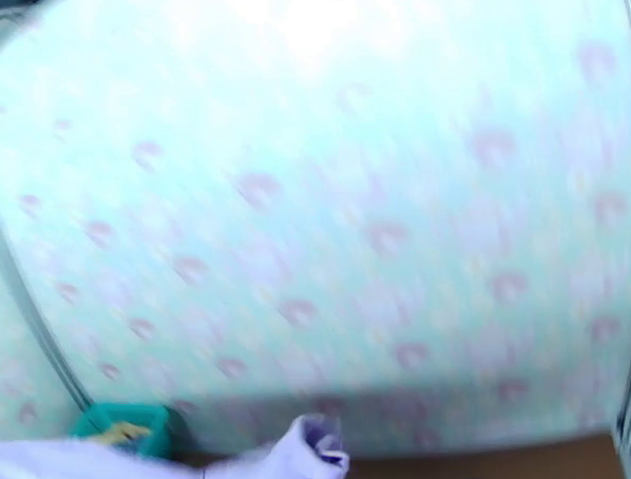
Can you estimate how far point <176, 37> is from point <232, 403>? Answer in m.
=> roughly 0.663 metres
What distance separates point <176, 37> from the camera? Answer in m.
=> 0.553 metres.
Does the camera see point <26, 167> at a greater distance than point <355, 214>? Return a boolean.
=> true
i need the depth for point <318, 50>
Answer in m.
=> Looks like 0.527 metres.
